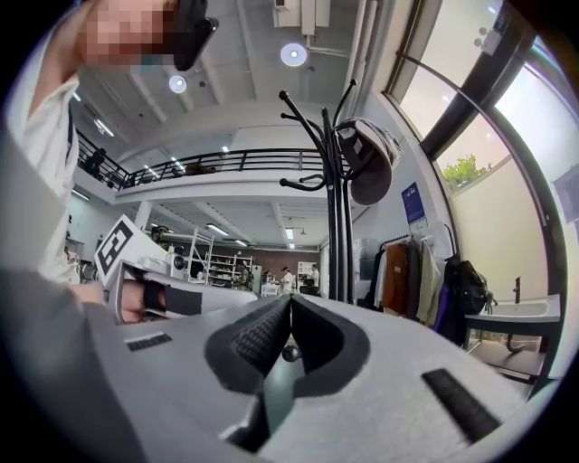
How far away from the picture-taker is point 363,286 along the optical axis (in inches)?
71.27

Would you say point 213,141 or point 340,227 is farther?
point 213,141

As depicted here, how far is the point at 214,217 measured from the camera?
382.7 cm

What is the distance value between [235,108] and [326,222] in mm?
4782

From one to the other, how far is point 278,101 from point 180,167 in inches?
140.62

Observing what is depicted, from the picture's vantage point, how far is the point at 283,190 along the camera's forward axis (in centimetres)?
230.5

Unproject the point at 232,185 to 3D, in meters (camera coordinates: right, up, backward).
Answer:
(-1.083, 0.793, -2.382)

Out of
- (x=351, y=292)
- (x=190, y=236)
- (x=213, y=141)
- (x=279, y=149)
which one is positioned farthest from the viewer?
(x=213, y=141)

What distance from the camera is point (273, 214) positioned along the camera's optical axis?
3.845m

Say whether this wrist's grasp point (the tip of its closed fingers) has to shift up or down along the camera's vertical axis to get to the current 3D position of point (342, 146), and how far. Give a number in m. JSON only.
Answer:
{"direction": "up", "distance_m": 0.293}

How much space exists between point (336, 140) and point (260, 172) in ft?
7.383

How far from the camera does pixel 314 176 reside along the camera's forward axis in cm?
44.2

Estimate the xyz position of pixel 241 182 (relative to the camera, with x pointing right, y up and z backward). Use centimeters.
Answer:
(-90.3, 85.0, -237.5)

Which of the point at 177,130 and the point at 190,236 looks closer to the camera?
the point at 190,236

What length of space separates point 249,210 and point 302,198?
1.923 m

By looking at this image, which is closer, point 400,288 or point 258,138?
point 400,288

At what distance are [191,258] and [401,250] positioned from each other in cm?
314.3

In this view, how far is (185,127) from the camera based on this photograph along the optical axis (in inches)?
142.88

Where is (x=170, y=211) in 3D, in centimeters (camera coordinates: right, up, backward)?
(-415.7, 59.4, -385.2)

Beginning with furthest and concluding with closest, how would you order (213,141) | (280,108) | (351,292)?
(213,141) → (280,108) → (351,292)

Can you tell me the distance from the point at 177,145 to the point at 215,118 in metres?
2.256

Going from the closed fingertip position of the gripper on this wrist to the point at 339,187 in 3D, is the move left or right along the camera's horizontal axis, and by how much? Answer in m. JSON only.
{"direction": "right", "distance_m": 0.126}

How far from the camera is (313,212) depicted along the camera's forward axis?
354.5 cm

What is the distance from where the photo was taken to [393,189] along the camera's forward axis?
1.755 metres

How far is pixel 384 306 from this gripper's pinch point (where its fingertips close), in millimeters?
1577

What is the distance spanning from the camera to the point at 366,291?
174.4cm

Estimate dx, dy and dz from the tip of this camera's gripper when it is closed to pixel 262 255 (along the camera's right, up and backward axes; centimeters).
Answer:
(-118.8, -114.4, -576.1)
